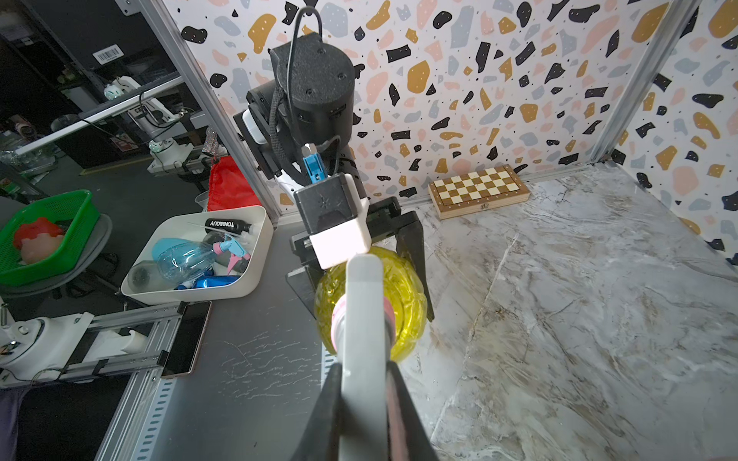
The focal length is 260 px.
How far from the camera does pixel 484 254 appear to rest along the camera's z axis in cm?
63.0

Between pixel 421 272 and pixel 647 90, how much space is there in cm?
84.0

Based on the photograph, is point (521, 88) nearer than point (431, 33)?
No

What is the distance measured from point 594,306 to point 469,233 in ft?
0.915

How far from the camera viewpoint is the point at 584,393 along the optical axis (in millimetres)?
435

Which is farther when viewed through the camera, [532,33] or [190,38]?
[532,33]

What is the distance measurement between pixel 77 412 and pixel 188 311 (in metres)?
0.276

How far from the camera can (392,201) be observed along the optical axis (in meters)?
0.233

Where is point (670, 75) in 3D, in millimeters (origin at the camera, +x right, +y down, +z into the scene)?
(693, -324, 583)

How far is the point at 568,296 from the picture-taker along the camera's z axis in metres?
0.535

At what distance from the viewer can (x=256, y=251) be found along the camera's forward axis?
26.53 inches

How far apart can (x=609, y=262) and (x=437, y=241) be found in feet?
1.190

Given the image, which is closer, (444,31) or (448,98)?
(444,31)

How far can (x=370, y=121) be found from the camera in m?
0.677

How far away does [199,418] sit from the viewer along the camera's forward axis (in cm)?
51.7

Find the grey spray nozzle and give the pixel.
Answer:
[360,304]

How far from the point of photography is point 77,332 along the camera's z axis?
65.9cm

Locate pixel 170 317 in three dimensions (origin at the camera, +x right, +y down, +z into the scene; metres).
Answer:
(-0.500, 0.214, 0.668)
